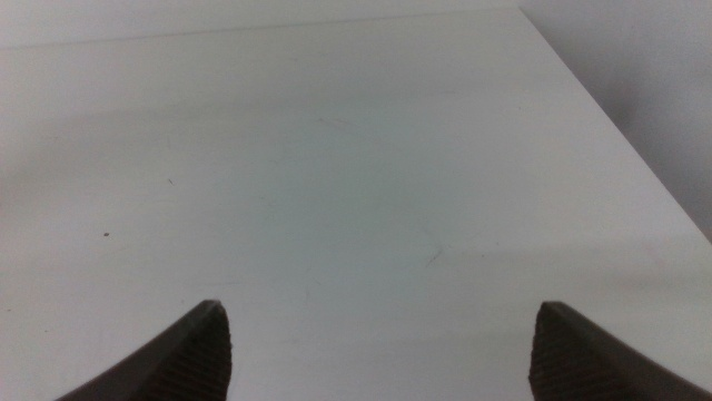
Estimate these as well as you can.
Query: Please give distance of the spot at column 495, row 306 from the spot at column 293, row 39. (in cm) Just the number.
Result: 42.5
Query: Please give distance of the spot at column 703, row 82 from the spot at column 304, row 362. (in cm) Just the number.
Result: 47.1
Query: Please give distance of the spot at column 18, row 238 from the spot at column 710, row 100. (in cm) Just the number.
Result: 59.0
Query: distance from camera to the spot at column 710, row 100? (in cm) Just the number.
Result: 47.2
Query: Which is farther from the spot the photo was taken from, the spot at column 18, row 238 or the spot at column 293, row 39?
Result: spot at column 293, row 39
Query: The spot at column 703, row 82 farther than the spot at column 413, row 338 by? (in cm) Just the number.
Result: 22.8
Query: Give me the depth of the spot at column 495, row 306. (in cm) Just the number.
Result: 26.4
